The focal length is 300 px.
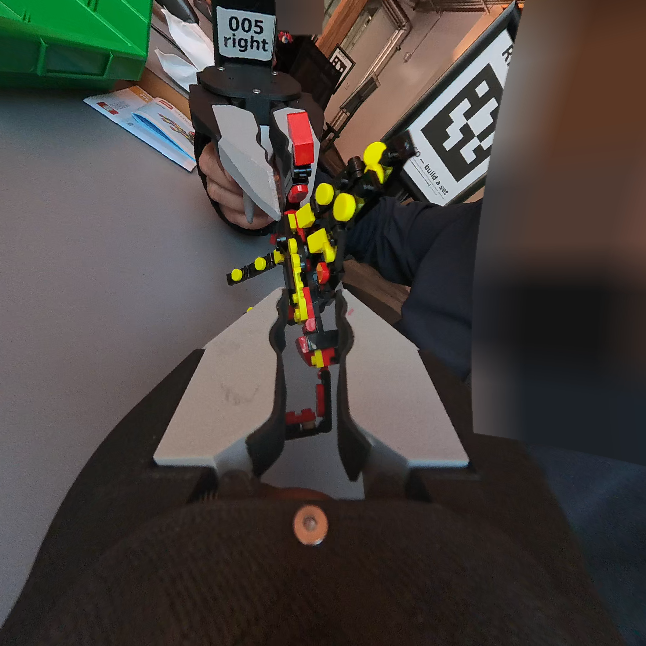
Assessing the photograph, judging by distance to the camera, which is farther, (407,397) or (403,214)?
(403,214)

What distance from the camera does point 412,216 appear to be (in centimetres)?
44.6

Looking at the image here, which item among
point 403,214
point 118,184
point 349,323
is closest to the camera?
point 349,323

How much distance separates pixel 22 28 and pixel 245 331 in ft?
0.881

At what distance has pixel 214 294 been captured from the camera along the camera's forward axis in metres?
0.227

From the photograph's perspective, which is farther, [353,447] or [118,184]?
[118,184]

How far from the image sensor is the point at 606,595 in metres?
0.191

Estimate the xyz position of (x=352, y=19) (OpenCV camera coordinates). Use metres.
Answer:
(0.272, -2.891, 2.778)

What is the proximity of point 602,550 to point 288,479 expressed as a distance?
209 mm

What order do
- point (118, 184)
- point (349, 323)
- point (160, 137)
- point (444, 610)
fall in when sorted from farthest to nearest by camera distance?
point (160, 137), point (118, 184), point (349, 323), point (444, 610)

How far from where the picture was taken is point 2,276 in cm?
13.6

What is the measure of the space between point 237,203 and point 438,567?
253 mm

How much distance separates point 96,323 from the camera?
15.3cm

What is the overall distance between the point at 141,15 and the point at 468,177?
658mm

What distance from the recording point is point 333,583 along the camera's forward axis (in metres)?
0.044

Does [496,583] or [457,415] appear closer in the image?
[496,583]

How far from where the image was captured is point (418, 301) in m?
0.385

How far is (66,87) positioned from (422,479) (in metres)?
0.399

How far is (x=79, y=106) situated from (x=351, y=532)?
383mm

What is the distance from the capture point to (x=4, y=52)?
176 mm

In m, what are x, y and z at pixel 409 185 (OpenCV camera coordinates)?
(0.202, -0.325, 0.697)

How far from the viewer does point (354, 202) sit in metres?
0.108

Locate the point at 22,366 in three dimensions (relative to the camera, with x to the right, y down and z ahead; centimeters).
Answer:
(-12.8, 1.8, 12.2)
